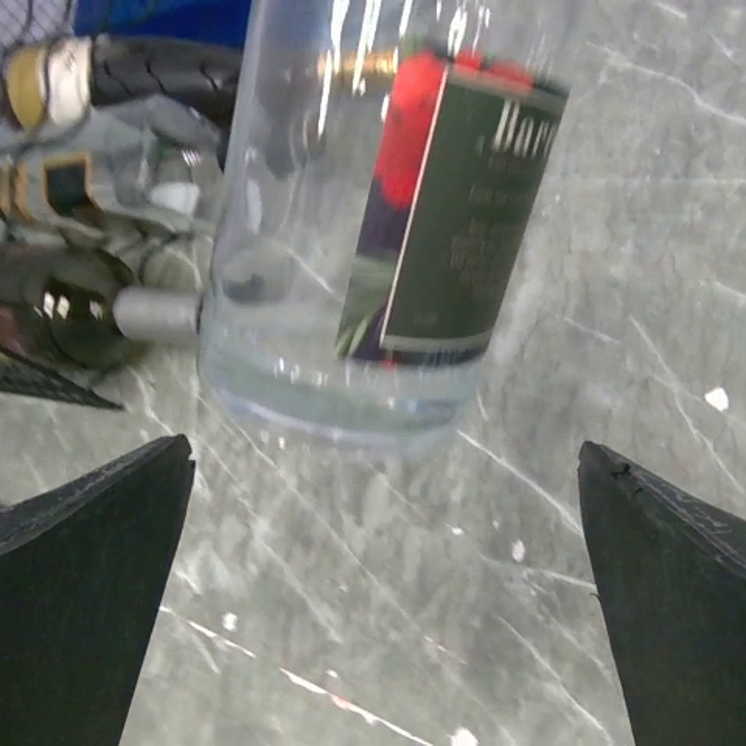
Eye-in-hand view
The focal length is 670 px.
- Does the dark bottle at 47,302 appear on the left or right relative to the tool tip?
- Left, no doubt.
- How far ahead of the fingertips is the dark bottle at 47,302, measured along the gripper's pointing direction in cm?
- 18.0 cm.
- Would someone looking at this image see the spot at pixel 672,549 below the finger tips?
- Yes.
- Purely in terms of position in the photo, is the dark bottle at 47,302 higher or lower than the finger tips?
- In the photo, the dark bottle at 47,302 appears higher than the finger tips.
